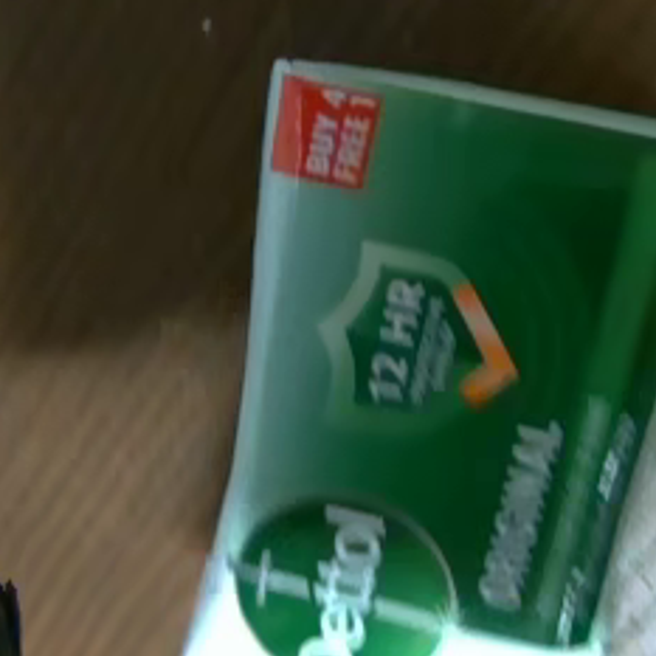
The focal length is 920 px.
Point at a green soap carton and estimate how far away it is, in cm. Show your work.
Position in the image: (463, 505)
Opposite edges: (242, 398), (643, 473)
Size in the image = √((643 - 242)² + (473 - 398)²) = 408 px
Real size ≈ 4.8 cm
Distance from the camera = focal length × real size / size in the image = 920 × 4.8 / 408 = 10.8 cm
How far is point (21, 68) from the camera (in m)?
0.14
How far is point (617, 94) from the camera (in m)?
0.12
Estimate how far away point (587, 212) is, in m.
0.10
